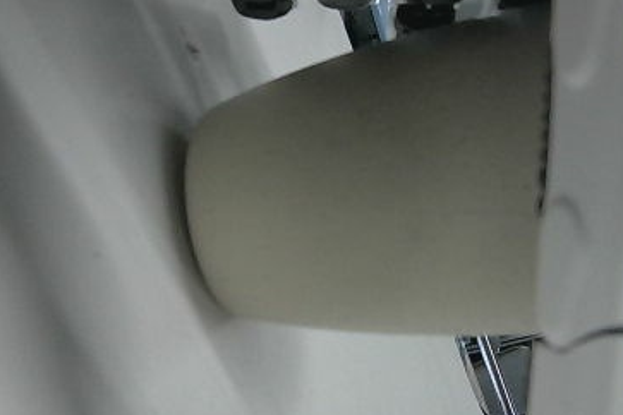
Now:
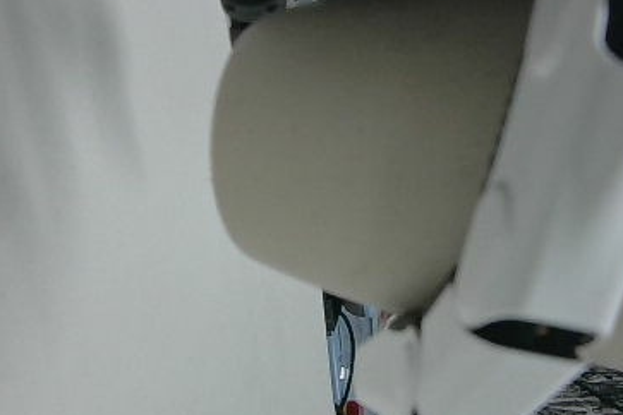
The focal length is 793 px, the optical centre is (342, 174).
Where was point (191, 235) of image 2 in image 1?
[402, 355]
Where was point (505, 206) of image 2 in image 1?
moved
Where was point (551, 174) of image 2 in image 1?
moved
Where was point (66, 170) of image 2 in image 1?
[362, 392]
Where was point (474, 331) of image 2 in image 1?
on the gripper
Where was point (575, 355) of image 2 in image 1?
on the gripper
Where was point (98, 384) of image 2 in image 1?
out of view
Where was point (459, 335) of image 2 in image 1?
on the gripper
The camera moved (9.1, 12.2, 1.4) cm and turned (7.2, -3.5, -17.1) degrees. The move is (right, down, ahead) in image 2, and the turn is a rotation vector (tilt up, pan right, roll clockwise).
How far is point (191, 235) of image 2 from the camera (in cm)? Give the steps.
Match in image 1: (402, 355)
Lens distortion: small
With the camera's turn undone = (402, 355) rotated by (-7.2, 3.5, 17.1) degrees = (380, 481)
Parallax in y = 481 − 235 = 246 px
Pixels from centre = 481 − 174 = 307 px
Depth = (focal length × move down − pixels from centre × move ahead) ÷ parallax = (793 × 12.2 − 307 × 1.4) ÷ 246 = (9674.6 − 429.8) ÷ 246 = 9244.8 ÷ 246 = 37.6 cm
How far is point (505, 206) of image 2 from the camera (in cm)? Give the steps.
Match in image 1: it moved, so can't triangulate
Depth by eye ≈ 8.3 cm
